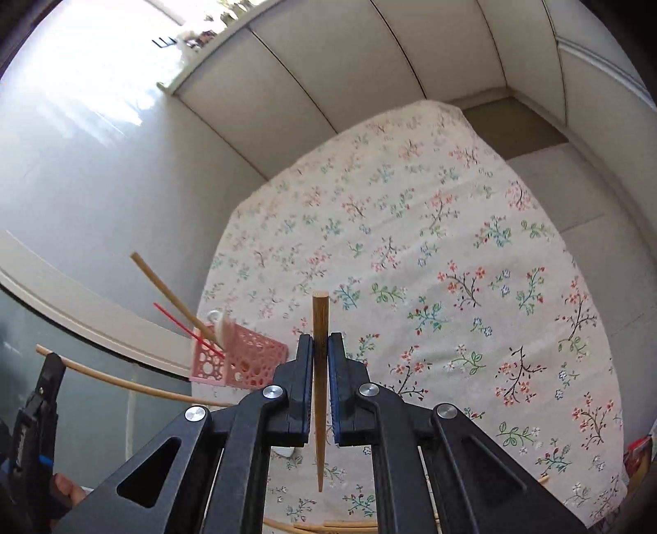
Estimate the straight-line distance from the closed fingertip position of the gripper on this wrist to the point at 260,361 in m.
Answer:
0.184

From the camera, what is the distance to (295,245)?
1.414 ft

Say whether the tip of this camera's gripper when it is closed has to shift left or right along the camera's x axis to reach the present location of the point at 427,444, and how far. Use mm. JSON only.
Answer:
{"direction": "right", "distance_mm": 30}

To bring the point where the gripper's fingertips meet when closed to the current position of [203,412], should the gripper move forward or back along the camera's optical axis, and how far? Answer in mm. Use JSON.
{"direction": "back", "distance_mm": 69}

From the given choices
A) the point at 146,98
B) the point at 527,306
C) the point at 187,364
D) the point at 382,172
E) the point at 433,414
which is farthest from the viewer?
the point at 146,98

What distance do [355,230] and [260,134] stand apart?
2.655 ft

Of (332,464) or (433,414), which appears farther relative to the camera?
(332,464)

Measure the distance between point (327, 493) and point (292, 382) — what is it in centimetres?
24.2

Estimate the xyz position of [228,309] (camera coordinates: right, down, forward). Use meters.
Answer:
(-0.175, 0.060, 0.455)

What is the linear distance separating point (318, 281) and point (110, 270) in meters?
0.483

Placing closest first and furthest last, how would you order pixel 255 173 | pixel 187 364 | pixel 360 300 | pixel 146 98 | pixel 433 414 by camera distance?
1. pixel 433 414
2. pixel 360 300
3. pixel 187 364
4. pixel 146 98
5. pixel 255 173

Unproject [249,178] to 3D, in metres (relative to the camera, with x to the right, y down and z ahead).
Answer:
(-0.309, -0.432, 1.008)

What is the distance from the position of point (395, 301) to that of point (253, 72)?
92.6 cm

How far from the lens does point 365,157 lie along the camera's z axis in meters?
0.434

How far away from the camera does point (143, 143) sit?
56.0cm

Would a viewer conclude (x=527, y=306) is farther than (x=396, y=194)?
No

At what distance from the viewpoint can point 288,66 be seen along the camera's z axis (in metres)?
0.657

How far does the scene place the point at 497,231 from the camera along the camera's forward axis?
0.235 m

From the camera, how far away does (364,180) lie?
1.336 ft

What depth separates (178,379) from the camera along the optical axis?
16.28 inches

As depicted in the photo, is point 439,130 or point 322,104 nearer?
point 439,130

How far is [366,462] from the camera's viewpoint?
0.679ft

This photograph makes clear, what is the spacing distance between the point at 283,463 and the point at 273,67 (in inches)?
42.29

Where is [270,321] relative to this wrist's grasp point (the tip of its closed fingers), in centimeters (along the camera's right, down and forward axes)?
(-7.7, 3.0, 24.3)

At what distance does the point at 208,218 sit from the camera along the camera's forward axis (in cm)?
75.5

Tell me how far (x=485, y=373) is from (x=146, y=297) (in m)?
0.656

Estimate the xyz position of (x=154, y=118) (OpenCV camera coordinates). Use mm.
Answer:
(-578, -555, 600)
